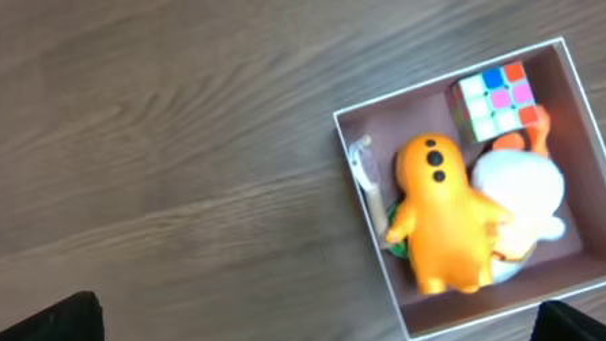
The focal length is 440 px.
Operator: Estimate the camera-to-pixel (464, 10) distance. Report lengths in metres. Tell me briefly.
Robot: About 0.429 meters.
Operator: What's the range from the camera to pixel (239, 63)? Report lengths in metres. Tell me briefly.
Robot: 0.459 meters or so.
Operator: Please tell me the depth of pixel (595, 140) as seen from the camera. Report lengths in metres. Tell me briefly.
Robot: I'd estimate 0.334 meters.
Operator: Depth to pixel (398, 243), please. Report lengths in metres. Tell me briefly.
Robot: I'd say 0.386 meters.
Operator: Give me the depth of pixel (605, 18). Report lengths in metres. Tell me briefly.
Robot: 0.412 meters or so.
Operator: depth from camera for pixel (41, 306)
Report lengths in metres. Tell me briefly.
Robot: It's 0.481 meters away.
